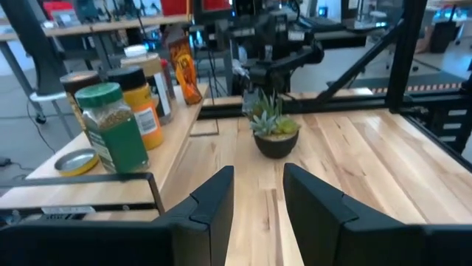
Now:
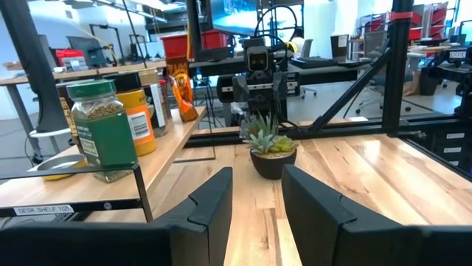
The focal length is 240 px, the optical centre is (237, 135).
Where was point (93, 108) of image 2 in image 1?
[103, 117]
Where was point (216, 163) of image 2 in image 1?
[219, 139]
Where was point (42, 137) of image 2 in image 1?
[43, 101]
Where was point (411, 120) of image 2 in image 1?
[416, 95]
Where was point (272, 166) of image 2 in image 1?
[274, 147]
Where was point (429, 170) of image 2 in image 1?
[425, 152]
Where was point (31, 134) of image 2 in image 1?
[32, 97]
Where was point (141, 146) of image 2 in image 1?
[149, 140]
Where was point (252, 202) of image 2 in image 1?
[255, 182]
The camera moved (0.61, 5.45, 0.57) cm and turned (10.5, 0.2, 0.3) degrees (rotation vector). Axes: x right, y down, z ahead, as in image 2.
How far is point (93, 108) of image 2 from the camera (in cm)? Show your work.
Match in image 1: (103, 117)
Lens distortion: small
With the camera's turn undone = (103, 117) rotated by (-10.5, -0.2, -0.3) degrees = (101, 162)
Shift in y = 162 − 108 = 54 px
Pixels from centre = 162 − 135 = 27 px
Depth = (focal length × move down − pixels from centre × move ahead) ÷ shift = (240 × 5.45 − 27 × 0.57) ÷ 54 = (1308 − 15.39) ÷ 54 = 1292.61 ÷ 54 = 23.9 cm
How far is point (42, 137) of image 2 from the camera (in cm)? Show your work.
Match in image 1: (43, 101)
Lens distortion: small
With the camera's turn undone = (43, 101) rotated by (-10.5, -0.2, -0.3) degrees = (43, 146)
Shift in y = 146 − 137 = 9 px, too small to triangulate
Depth by eye ≈ 152.4 cm
